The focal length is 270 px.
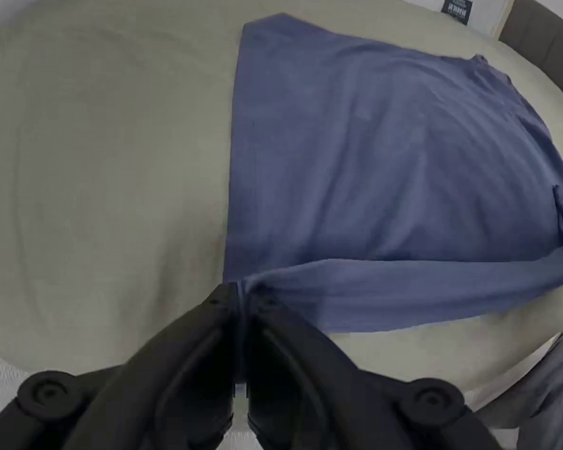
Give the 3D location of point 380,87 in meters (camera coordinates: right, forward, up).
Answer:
(0.132, 0.298, 0.167)

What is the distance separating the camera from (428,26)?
57.1 centimetres

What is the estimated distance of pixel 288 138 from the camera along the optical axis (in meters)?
0.231

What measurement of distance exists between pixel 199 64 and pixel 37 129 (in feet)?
0.666

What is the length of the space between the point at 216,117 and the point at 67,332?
21.4 centimetres

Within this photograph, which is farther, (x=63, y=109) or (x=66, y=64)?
(x=66, y=64)

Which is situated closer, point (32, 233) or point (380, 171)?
point (32, 233)

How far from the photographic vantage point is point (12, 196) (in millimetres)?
153

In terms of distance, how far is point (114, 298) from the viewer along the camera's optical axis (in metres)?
0.147

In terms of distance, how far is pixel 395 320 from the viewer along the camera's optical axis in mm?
173

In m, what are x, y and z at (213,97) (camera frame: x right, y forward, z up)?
(-0.066, 0.242, 0.126)

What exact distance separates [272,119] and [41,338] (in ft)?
0.856

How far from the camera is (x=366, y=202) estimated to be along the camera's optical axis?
0.215m

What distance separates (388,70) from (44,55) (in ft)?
1.779

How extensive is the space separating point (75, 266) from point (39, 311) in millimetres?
44

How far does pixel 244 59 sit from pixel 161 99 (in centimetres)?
11.8

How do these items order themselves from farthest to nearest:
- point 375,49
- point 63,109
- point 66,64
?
1. point 375,49
2. point 66,64
3. point 63,109

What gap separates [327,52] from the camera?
1.039 feet

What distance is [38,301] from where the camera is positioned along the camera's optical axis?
0.130 metres

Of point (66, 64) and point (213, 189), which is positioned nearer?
point (213, 189)

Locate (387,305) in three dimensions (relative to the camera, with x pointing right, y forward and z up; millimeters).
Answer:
(69, 167, -54)

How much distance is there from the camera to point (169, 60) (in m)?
0.266

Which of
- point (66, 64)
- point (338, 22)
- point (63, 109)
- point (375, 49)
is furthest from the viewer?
point (338, 22)
